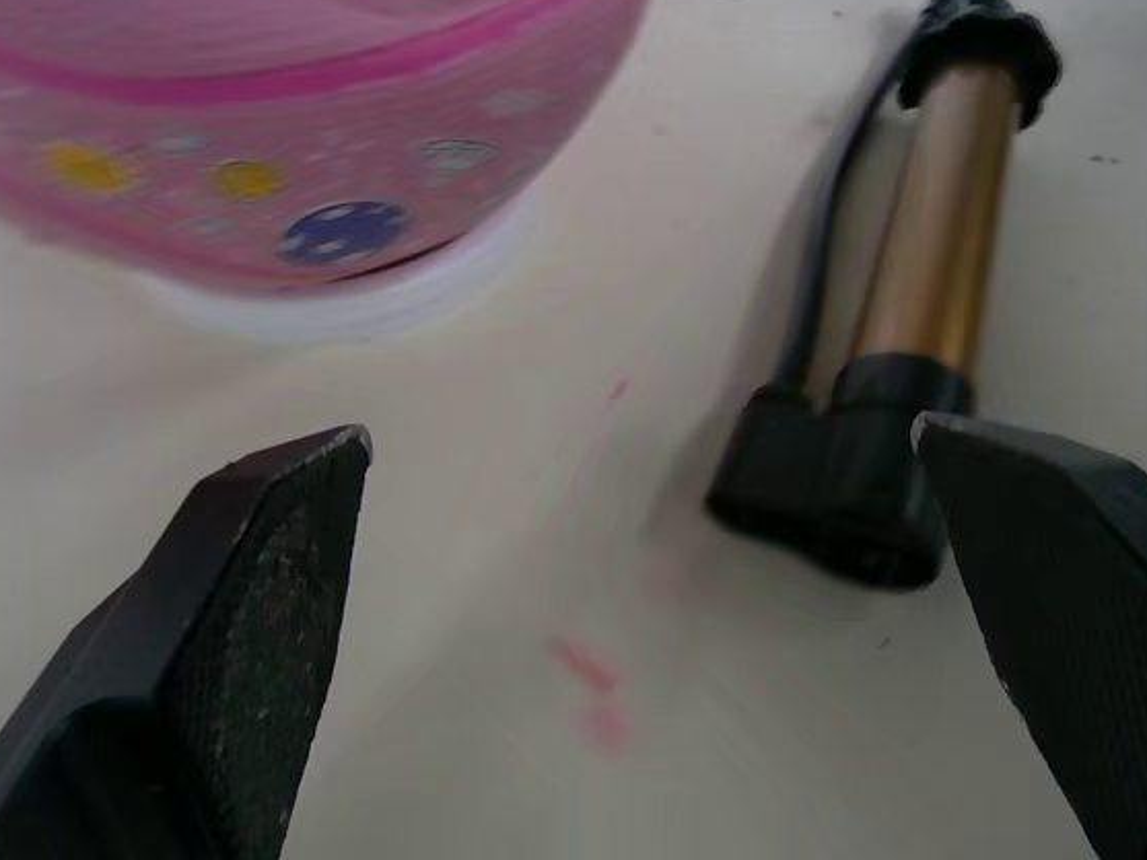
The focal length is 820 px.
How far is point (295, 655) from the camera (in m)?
0.07
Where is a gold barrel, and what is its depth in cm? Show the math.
Position in the image: (931, 272)
Endpoints: (894, 206), (996, 225)
Apparent span = √((996 - 894)² + (225 - 206)²) = 104 px
True span ≈ 2.4 cm
Distance from the camera = focal length × true span / apparent span = 820 × 2.4 / 104 = 18.9 cm
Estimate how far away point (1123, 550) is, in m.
0.07
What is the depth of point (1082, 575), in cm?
7.1
